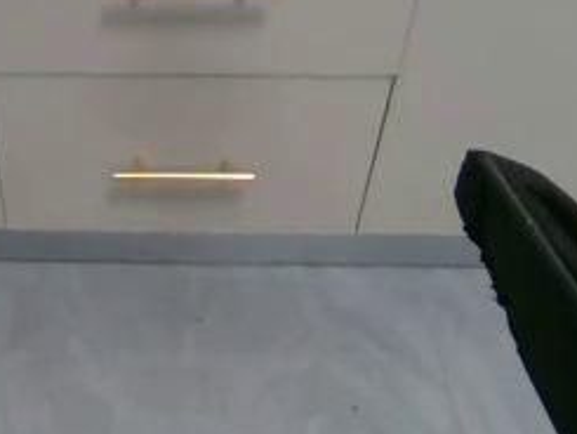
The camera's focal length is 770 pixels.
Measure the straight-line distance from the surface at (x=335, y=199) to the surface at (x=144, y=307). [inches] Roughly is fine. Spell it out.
Ten inches
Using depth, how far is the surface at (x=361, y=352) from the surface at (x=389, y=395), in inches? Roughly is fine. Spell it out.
Two inches
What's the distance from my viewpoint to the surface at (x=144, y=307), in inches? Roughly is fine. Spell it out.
Thirty-seven inches
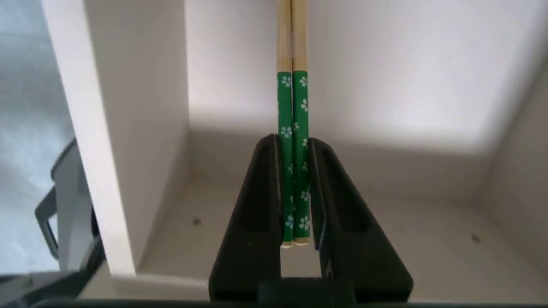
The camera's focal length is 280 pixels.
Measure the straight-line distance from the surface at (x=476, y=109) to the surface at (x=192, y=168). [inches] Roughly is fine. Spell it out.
Twelve inches
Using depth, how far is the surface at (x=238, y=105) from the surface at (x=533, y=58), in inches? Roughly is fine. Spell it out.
Eleven inches
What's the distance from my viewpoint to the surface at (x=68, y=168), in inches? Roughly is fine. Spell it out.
Twenty inches
